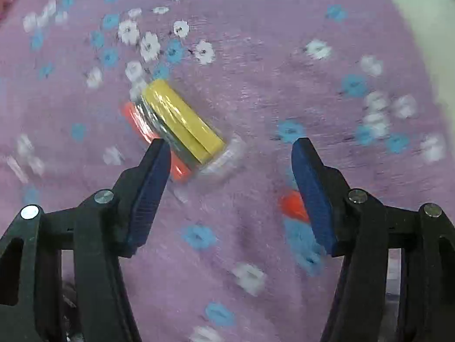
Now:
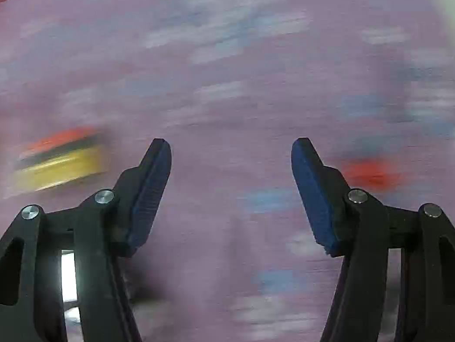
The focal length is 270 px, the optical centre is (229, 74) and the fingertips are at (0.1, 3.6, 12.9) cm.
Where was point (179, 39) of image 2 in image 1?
[121, 74]
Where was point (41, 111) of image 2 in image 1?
[4, 156]
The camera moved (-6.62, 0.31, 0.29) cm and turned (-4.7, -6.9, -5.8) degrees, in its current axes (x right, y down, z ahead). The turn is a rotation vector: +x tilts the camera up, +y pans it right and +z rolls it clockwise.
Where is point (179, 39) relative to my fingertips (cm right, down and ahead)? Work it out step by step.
Same point in image 1: (121, 74)
Lens distortion: too large to triangulate
Depth by eye ≈ 26.1 cm
Right of the camera ≈ -5.0 cm
Down from the camera ≈ -3.5 cm
From the fingertips = (right, down, depth) - fingertips = (-5.0, -3.5, 26.1) - (0.1, 3.6, 12.9) = (-5.1, -7.1, 13.2) cm
Would the fingertips close on that exact spot? no
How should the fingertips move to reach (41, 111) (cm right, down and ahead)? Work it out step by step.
Same point in image 1: (4, 156)
Lens distortion: too large to triangulate
Depth by eye ≈ 23.2 cm
Right of the camera ≈ -19.9 cm
Down from the camera ≈ 3.9 cm
From the fingertips = (right, down, depth) - fingertips = (-19.9, 3.9, 23.2) - (0.1, 3.6, 12.9) = (-20.0, 0.3, 10.3) cm
Would the fingertips close on that exact spot? no
